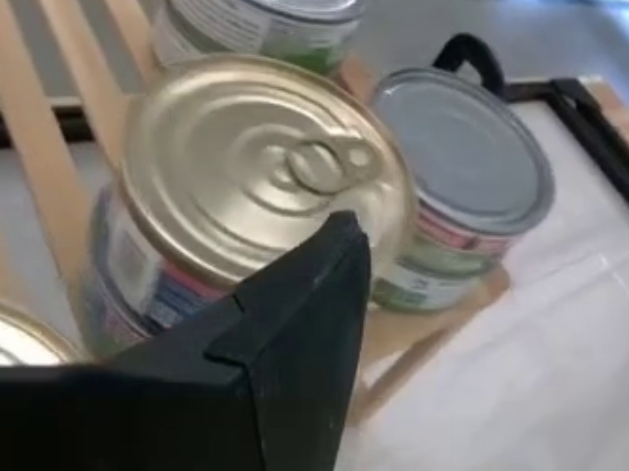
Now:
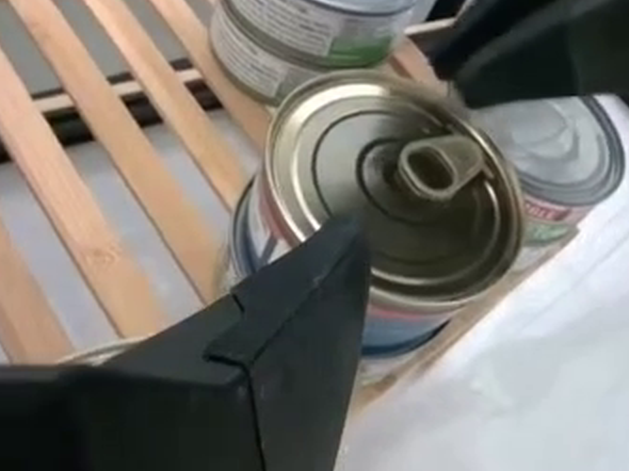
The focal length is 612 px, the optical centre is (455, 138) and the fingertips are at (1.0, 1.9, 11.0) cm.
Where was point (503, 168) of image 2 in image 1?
[399, 173]
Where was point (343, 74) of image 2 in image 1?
[241, 57]
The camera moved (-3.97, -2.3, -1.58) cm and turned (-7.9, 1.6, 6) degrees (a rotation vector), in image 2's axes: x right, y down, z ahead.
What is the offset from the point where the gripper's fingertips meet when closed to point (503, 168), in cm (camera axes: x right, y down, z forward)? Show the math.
Match in image 1: (399, 173)
Lens distortion: small
Corrected for the turn = (399, 173) rotated by (7.9, -1.6, -6) degrees = (381, 95)
Disparity in x = 381 - 503 = -122 px
Pixels from centre = 381 - 455 = -74 px
Depth = (focal length · move right - pixels from centre · move ahead) / disparity = (612 · (-3.97) - (-74) · (-1.58)) / (-122) = (-2429.64 - 116.92) / (-122) = -2546.56 / (-122) = 20.9 cm
Right of the camera = (x - centre x) · depth / focal length = (503 - 455) · 20.9 / 612 = 1.6 cm
Down from the camera = (y - centre y) · depth / focal length = (168 - 138) · 20.9 / 612 = 1.0 cm
Offset = (right, down, depth) - fingertips = (1.6, 1.0, 20.9) - (1.0, 1.9, 11.0) = (0.6, -0.9, 9.9) cm
Between the fingers? no
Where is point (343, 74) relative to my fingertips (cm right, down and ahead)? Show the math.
Match in image 1: (241, 57)
Lens distortion: small
Corrected for the turn = (241, 57) rotated by (7.9, -1.6, -6) degrees = (204, -7)
Disparity in x = 204 - 343 = -139 px
Pixels from centre = 204 - 455 = -251 px
Depth = (focal length · move right - pixels from centre · move ahead) / disparity = (612 · (-3.97) - (-251) · (-1.58)) / (-139) = (-2429.64 - 396.58) / (-139) = -2826.22 / (-139) = 20.3 cm
Right of the camera = (x - centre x) · depth / focal length = (343 - 455) · 20.3 / 612 = -3.7 cm
Down from the camera = (y - centre y) · depth / focal length = (74 - 138) · 20.3 / 612 = -2.1 cm
Offset = (right, down, depth) - fingertips = (-3.7, -2.1, 20.3) - (1.0, 1.9, 11.0) = (-4.7, -4.0, 9.3) cm
Between the fingers? no
